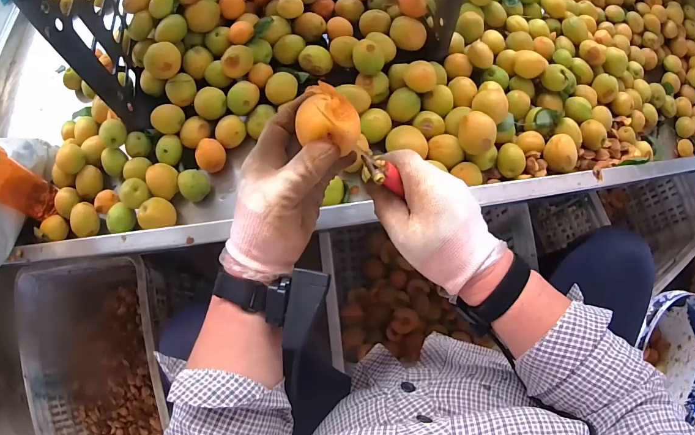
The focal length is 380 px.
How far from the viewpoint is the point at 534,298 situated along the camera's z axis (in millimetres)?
281

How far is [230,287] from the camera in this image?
305 millimetres

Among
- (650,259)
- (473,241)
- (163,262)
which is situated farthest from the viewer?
(163,262)

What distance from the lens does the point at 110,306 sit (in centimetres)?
73.4

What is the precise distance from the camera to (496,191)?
0.427 meters

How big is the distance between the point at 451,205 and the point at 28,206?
0.572 m

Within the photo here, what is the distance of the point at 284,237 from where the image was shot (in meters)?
0.305

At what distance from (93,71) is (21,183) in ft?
0.754

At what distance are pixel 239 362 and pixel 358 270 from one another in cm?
53.7

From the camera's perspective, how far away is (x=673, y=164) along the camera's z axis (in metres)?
0.446

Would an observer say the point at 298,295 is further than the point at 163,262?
No

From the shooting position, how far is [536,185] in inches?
17.05

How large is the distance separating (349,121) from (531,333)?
233mm

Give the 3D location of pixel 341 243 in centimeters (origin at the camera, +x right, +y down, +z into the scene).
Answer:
(-1.2, 5.6, 82.5)

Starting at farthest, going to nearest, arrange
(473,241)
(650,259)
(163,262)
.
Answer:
1. (163,262)
2. (650,259)
3. (473,241)

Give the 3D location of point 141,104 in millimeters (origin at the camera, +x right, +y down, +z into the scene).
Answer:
(-299, -162, 470)

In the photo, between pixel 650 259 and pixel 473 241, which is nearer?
pixel 473 241

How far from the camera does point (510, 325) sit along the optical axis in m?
0.290

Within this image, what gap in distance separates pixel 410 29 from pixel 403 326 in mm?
551

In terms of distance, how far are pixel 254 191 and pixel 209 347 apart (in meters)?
0.146

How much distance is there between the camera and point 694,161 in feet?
1.523

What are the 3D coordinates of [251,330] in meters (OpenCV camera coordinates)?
(-0.082, 0.098, 0.307)
